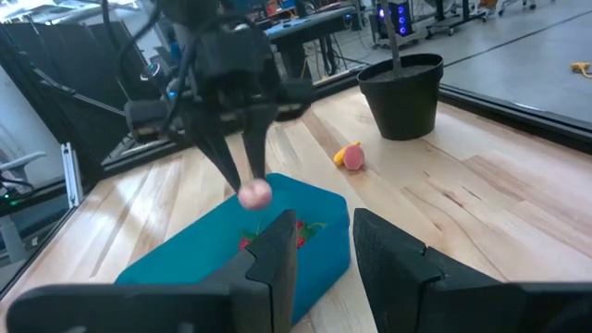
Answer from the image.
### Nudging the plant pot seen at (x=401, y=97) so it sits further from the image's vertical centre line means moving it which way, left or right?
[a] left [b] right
b

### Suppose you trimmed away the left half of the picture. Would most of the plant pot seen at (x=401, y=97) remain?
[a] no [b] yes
b

